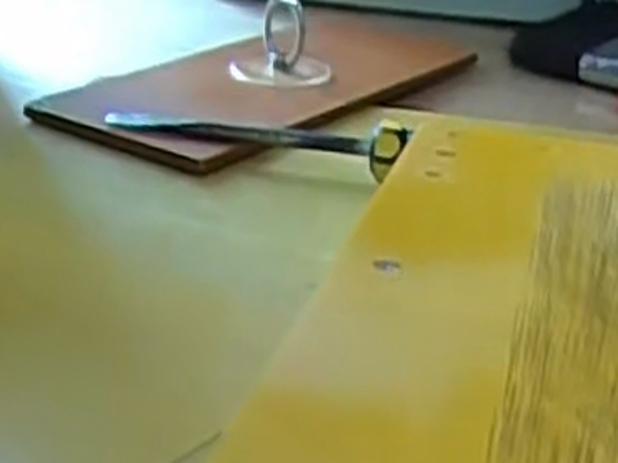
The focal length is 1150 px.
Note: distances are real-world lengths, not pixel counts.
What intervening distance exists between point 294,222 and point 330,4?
27.2cm

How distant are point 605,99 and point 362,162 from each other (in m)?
0.161

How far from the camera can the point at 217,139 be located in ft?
1.226

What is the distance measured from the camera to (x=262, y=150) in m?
0.373

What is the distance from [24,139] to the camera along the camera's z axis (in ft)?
1.277

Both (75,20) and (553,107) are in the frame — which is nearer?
(553,107)

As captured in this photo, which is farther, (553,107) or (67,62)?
(67,62)

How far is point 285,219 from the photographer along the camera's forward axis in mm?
341

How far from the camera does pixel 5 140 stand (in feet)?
1.277

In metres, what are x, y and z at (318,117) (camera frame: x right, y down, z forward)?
(0.003, -0.041, 0.415)

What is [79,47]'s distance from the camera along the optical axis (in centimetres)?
71.0

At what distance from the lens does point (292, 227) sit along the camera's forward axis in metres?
0.336

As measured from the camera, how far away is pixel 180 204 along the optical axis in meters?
0.345

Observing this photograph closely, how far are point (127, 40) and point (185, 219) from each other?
0.372 m

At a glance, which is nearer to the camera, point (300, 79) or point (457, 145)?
point (457, 145)

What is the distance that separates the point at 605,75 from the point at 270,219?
0.211 meters

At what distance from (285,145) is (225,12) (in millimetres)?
244

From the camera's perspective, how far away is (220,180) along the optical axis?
362 mm

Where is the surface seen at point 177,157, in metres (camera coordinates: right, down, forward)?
(-0.042, -0.024, 0.367)

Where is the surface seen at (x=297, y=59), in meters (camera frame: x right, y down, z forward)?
(-0.005, -0.067, 0.447)

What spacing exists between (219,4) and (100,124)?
0.234m

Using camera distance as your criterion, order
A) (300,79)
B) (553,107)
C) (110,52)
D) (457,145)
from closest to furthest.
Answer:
(457,145)
(300,79)
(553,107)
(110,52)

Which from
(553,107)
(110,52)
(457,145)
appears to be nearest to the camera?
(457,145)
